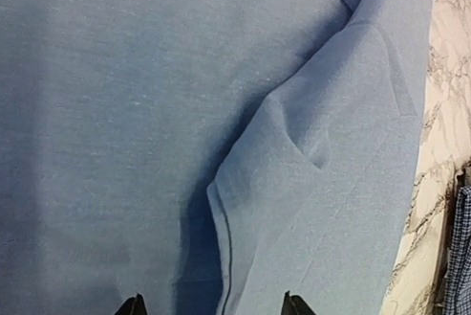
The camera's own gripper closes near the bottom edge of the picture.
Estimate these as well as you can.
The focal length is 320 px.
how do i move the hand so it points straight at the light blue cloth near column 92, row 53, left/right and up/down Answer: left 0.040 metres and up 0.074 metres
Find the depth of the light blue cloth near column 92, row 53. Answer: ~0.098 metres
